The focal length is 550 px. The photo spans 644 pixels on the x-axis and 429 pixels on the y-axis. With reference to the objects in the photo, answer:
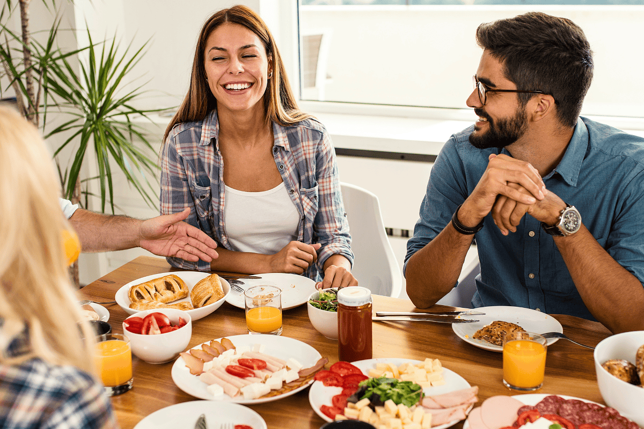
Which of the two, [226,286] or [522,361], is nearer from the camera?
[522,361]

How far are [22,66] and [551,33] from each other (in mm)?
2865

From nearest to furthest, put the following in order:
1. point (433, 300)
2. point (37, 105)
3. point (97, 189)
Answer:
point (433, 300), point (37, 105), point (97, 189)

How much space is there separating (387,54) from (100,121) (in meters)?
1.52

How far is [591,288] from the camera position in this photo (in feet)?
4.27

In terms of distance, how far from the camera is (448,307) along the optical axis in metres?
1.41

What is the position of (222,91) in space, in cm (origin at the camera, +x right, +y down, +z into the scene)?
(-34, -42, 187)

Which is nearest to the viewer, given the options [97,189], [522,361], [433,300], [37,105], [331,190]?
[522,361]

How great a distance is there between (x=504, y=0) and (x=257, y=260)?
1.92 meters

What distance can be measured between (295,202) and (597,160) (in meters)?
0.94

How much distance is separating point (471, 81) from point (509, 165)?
160cm

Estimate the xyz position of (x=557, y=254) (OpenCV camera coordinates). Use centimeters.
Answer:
(66, 11, 153)

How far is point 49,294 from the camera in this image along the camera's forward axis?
584 millimetres

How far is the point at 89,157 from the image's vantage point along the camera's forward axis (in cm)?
310

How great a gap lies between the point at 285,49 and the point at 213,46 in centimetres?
130

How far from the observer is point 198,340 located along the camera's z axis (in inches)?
48.8

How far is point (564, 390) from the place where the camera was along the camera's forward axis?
103cm

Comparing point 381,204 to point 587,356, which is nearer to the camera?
point 587,356

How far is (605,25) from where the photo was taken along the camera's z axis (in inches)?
101

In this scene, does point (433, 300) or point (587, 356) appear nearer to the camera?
point (587, 356)

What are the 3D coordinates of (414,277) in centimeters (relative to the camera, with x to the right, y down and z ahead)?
(25, 17, 148)

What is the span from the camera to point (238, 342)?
46.8 inches

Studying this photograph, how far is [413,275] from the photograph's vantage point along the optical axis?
1.49 m
